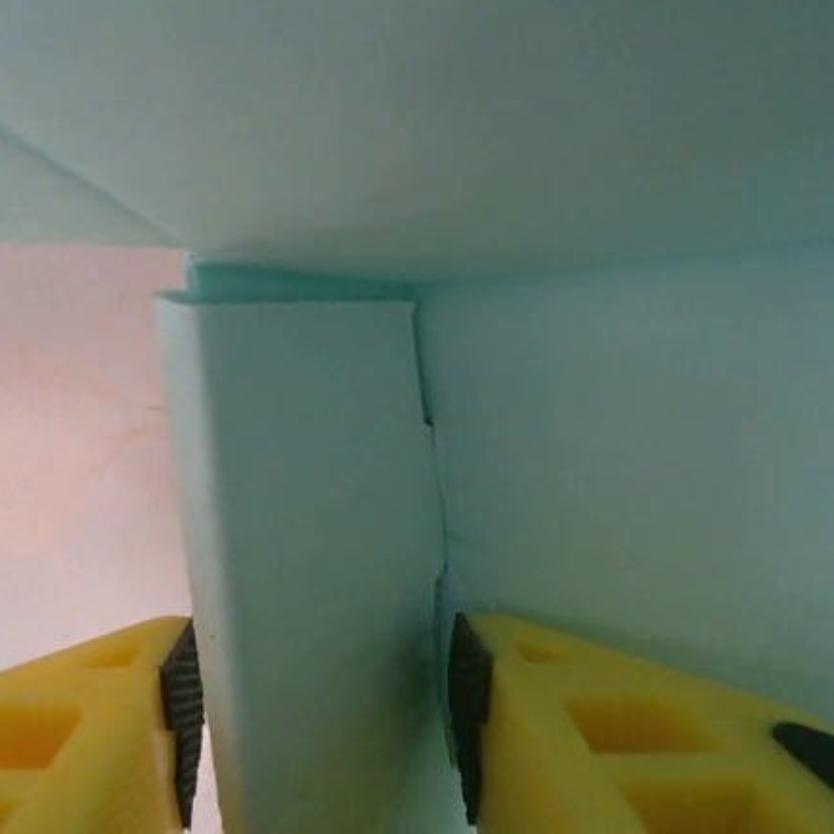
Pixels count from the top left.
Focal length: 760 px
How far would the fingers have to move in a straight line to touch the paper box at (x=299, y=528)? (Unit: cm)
2.4 cm.
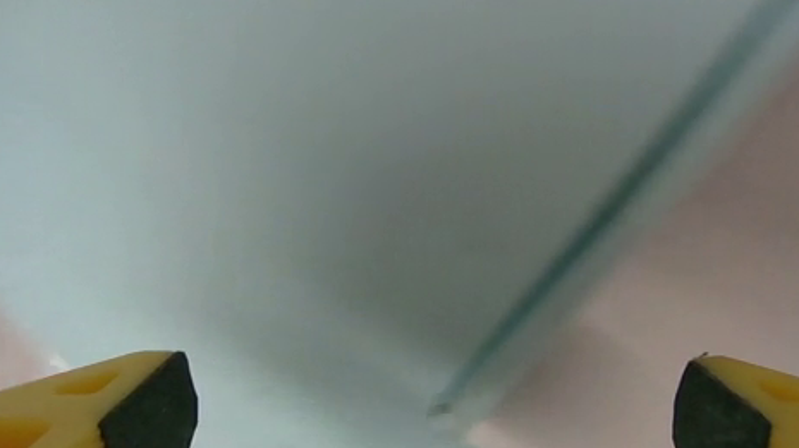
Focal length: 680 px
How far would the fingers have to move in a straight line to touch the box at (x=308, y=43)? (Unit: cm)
9.4 cm.
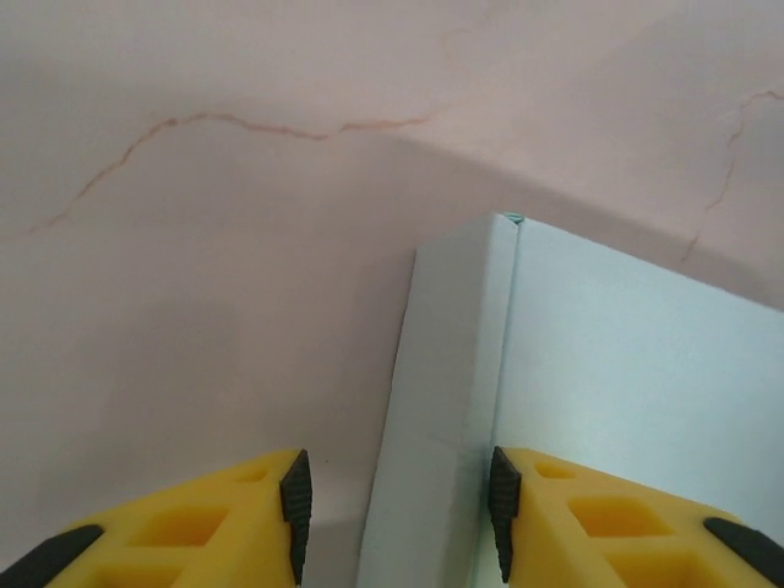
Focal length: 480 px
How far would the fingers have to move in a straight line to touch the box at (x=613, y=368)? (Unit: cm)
5.7 cm.
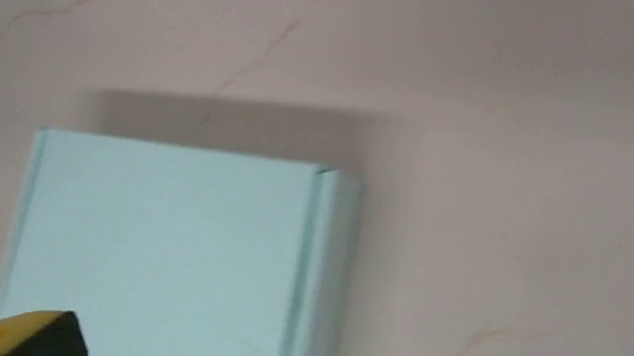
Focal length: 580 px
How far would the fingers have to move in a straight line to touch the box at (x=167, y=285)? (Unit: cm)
15.9 cm.
